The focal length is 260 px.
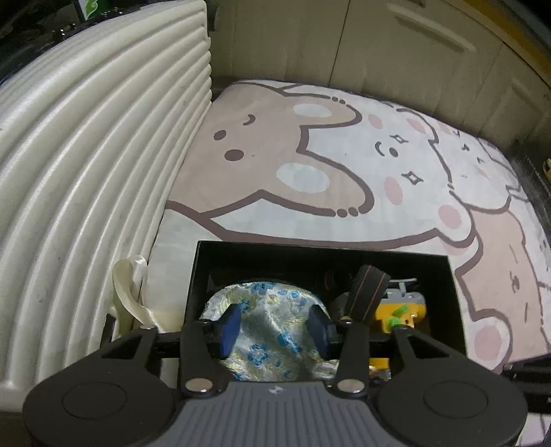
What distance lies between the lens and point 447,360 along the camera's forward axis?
0.063m

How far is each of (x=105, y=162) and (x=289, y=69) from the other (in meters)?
0.430

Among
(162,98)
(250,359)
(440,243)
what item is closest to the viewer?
(250,359)

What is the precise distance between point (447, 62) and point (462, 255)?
0.422 m

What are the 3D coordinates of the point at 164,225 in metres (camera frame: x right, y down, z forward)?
(-0.118, -0.027, 0.258)

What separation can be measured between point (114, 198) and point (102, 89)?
0.087m

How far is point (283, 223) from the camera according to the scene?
26.1 cm

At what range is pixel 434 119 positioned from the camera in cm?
44.0

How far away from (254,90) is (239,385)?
0.470 m

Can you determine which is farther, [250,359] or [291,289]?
[291,289]

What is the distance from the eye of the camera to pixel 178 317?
210 millimetres

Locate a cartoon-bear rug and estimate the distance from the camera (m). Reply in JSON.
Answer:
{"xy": [344, 165], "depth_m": 0.314}

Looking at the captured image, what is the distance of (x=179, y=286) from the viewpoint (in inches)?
8.87

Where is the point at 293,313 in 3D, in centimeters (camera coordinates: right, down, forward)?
(1.2, 3.9, 15.5)

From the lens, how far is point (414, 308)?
168mm

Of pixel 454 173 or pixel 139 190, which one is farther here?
pixel 454 173

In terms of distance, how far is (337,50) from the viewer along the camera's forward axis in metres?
0.372

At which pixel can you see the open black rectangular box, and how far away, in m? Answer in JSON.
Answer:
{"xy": [324, 251], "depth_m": 0.178}

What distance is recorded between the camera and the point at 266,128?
1.118ft
